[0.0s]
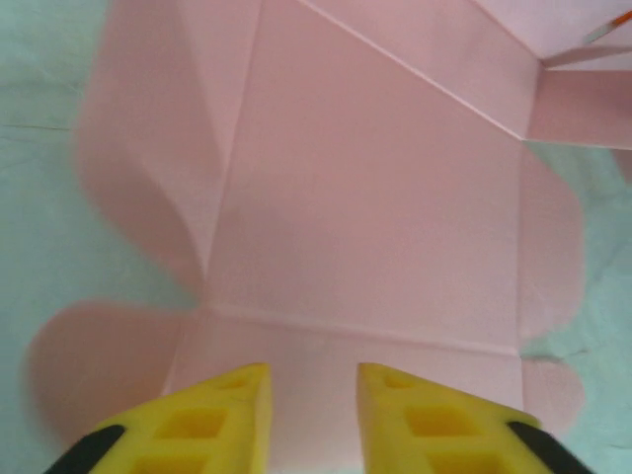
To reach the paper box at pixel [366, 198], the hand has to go right.
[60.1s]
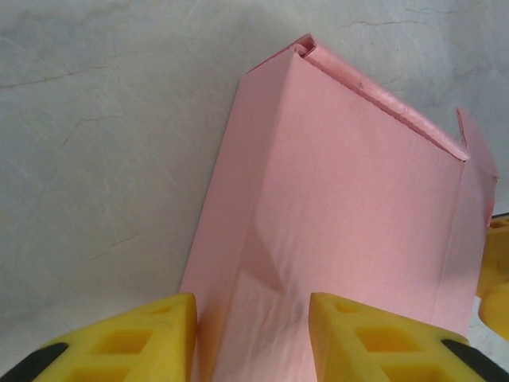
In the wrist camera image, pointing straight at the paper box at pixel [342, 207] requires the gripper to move up.
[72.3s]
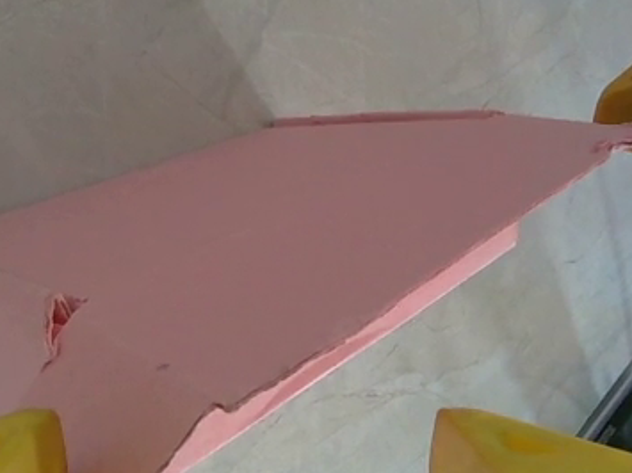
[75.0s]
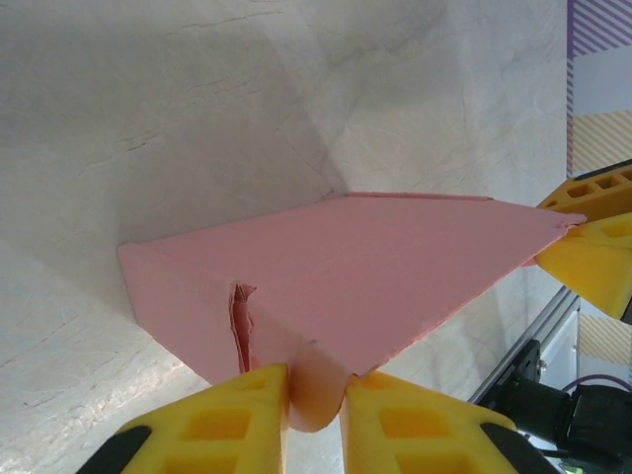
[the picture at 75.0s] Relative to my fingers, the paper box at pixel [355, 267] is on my right.
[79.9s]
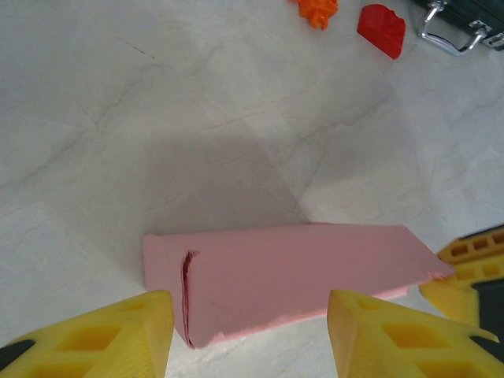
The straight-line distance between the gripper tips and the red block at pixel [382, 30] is 348 millimetres.
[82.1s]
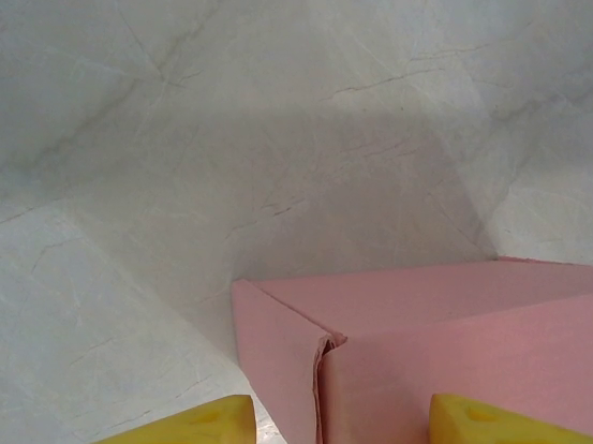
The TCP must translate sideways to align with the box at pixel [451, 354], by 27 millimetres right.
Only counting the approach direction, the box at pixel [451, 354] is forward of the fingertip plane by 12 millimetres.
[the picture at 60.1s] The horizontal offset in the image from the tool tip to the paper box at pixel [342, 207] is 30 millimetres right.
